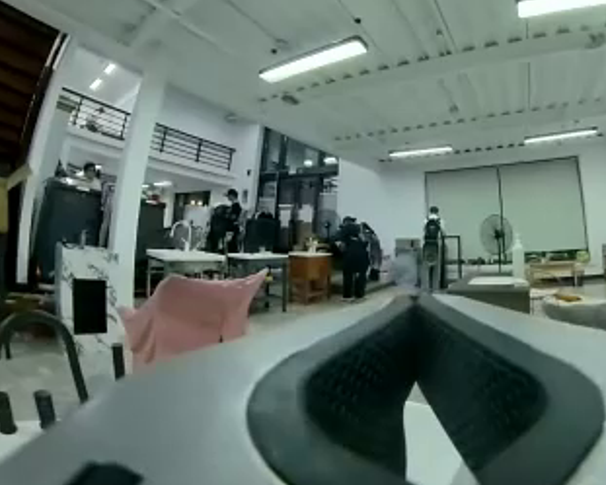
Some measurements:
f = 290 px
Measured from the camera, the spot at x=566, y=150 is 12.9 ft away.
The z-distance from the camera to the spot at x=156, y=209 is 11.5 ft.
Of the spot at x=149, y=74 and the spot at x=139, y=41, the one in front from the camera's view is the spot at x=139, y=41.
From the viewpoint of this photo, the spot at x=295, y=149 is 20.2 ft away.
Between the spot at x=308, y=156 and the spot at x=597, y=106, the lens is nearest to the spot at x=597, y=106.
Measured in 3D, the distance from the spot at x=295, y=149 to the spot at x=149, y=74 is 11.9 ft.
